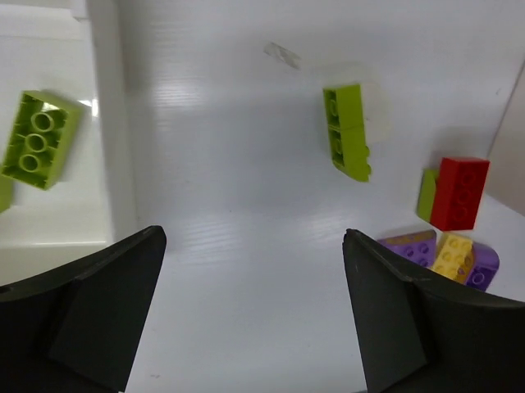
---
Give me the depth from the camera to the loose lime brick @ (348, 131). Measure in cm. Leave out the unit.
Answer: 25.1
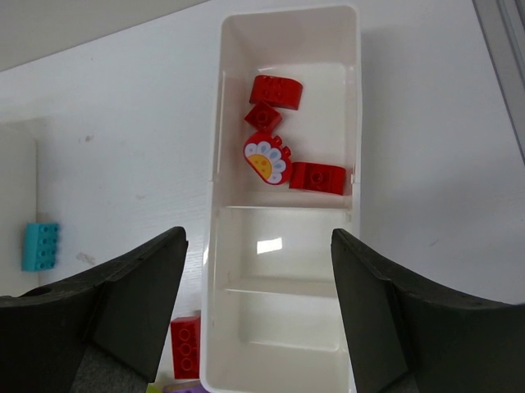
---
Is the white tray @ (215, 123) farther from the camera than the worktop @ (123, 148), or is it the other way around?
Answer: worktop
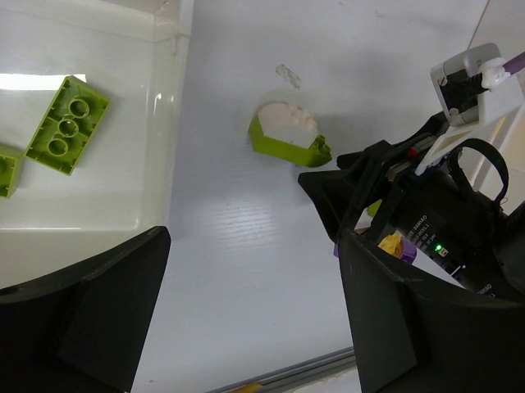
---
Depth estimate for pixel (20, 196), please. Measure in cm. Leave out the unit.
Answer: 24.9
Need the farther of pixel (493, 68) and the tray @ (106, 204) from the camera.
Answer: tray @ (106, 204)
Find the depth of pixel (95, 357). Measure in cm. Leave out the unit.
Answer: 8.8
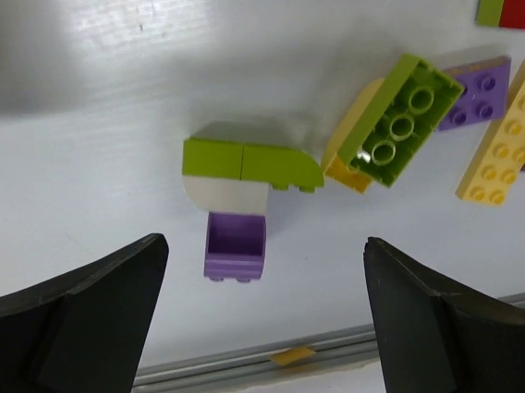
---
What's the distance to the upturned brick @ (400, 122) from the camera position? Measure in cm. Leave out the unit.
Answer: 19.1
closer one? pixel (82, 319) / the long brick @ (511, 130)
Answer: pixel (82, 319)
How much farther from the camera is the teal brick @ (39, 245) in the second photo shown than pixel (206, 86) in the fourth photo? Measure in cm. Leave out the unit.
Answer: 21.1
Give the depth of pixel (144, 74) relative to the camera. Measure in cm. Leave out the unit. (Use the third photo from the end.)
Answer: 44.6
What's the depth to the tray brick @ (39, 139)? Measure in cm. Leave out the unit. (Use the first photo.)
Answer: 23.2
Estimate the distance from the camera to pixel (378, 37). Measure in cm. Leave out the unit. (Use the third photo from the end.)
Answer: 39.0
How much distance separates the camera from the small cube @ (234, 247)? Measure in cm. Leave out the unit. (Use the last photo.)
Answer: 20.7
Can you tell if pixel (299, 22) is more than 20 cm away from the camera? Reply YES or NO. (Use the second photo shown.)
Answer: YES
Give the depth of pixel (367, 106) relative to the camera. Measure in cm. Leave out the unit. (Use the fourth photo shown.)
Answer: 19.7
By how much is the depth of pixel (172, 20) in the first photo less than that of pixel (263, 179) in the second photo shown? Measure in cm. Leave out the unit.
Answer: 12.8
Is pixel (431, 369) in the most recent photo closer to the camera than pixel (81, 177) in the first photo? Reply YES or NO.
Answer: YES
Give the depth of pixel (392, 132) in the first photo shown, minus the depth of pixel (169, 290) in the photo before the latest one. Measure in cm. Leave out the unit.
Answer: -4.5
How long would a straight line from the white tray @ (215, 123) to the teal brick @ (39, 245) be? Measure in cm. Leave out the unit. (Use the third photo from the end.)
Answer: 30.5
